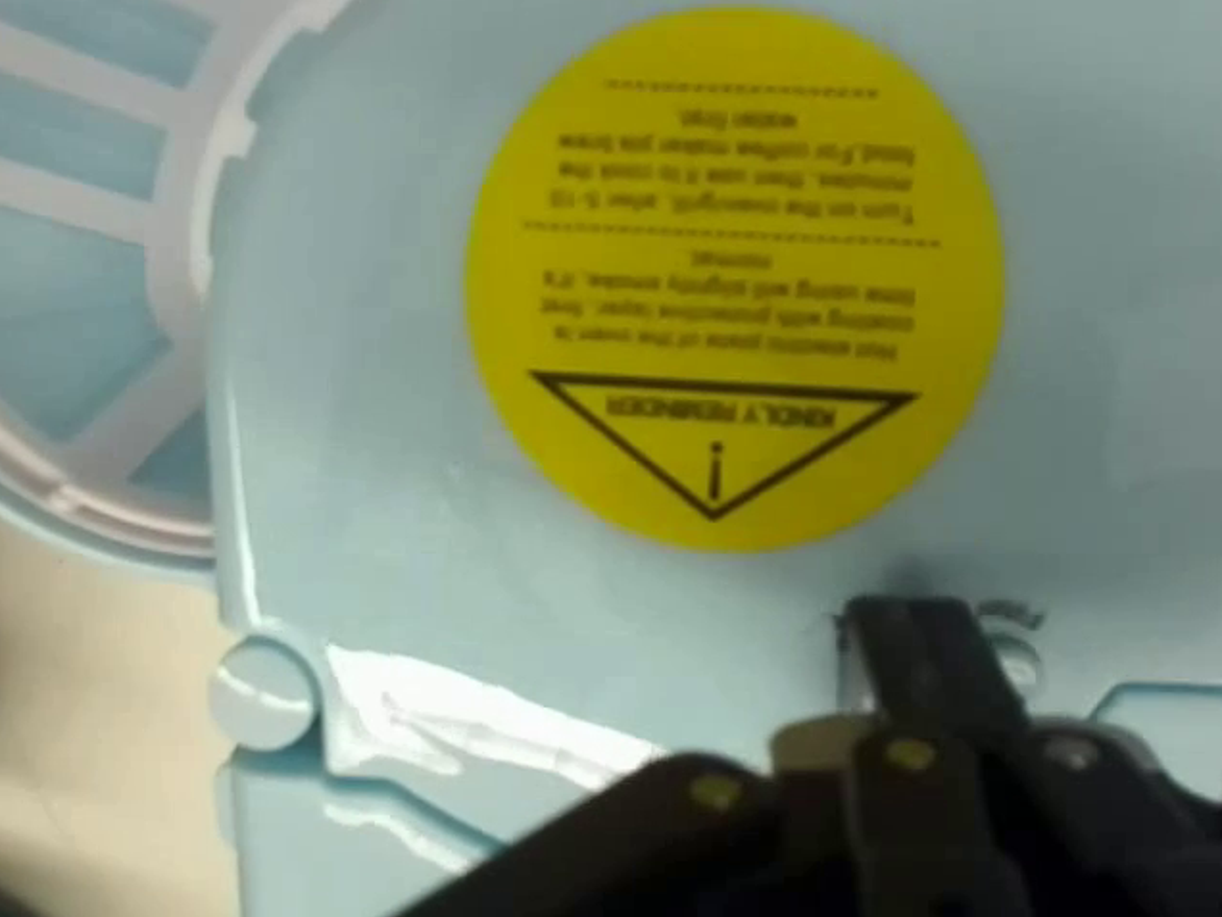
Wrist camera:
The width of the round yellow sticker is 6.5 cm.
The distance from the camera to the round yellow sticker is 17.1 cm.
